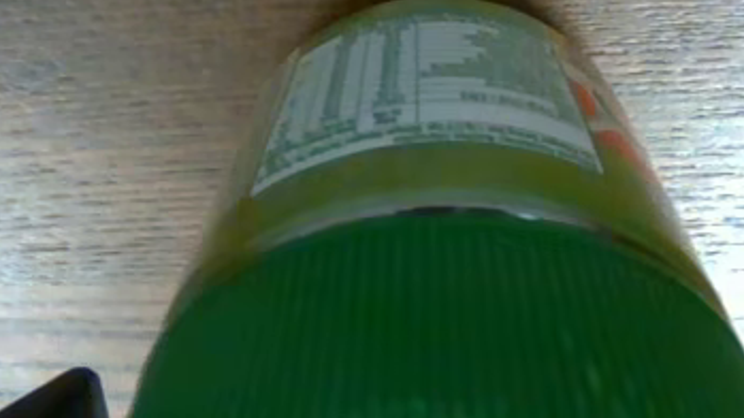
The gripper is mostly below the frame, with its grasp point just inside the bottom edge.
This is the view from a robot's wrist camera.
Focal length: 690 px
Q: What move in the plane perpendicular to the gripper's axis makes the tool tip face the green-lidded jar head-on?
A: Go 0.1 inches right and 1.4 inches up.
